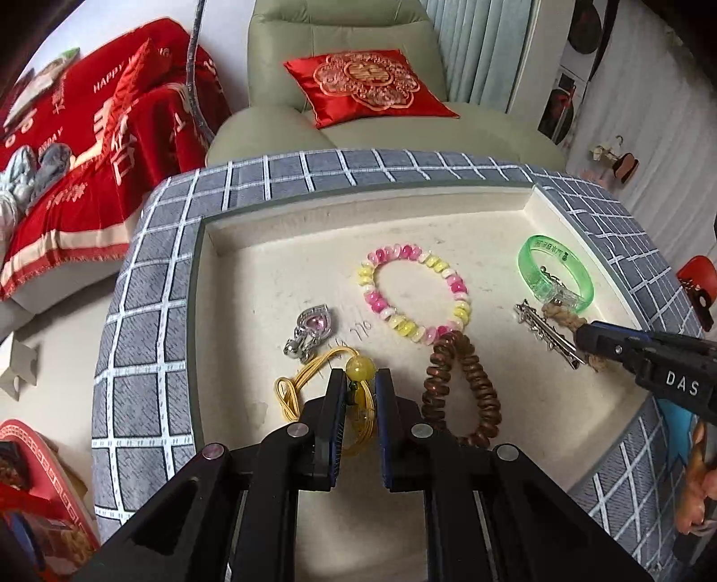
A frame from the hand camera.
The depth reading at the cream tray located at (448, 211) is 0.209 meters.
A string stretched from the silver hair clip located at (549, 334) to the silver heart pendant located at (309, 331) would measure 0.148 meters.
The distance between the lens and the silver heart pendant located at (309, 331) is 0.138 meters.
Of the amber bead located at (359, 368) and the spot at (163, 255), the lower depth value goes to the amber bead located at (359, 368).
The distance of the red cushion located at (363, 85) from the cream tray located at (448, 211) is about 0.626 meters.
